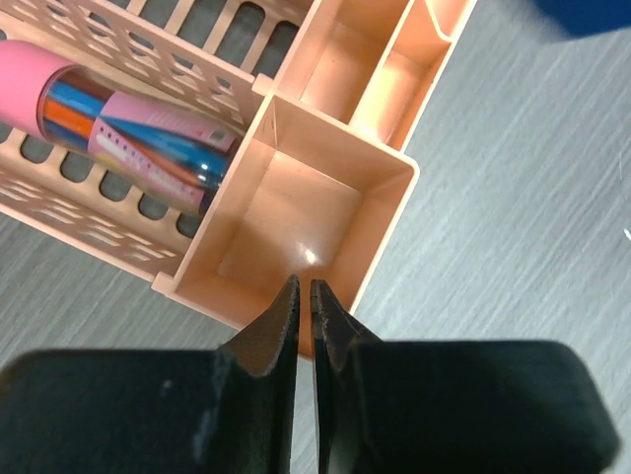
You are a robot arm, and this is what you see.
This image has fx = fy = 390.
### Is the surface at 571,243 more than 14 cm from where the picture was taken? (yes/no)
Yes

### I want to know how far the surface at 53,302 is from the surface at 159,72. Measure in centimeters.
The distance is about 14.0 cm.

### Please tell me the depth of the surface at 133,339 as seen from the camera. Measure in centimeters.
That's 21.9 cm.

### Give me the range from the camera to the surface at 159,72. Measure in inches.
7.2 in from the camera.

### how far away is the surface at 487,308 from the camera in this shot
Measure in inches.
Roughly 9.3 in from the viewpoint.

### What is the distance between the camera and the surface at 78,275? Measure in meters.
Somewhere near 0.217 m.

